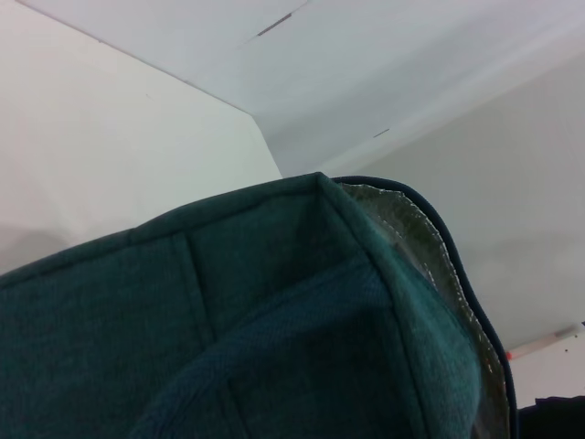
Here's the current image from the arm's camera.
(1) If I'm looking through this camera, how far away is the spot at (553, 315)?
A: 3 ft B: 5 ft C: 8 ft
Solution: B
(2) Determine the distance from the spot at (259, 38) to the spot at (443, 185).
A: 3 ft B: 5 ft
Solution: A
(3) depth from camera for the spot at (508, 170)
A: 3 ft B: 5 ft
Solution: B
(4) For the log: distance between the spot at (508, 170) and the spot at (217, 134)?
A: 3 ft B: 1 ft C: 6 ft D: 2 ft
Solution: A
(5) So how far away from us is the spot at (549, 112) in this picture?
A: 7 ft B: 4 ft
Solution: B
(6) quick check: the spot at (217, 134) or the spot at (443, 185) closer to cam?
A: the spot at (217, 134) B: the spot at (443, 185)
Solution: A
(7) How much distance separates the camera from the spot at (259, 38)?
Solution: 2 ft
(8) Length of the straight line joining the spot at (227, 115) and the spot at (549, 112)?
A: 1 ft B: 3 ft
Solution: B
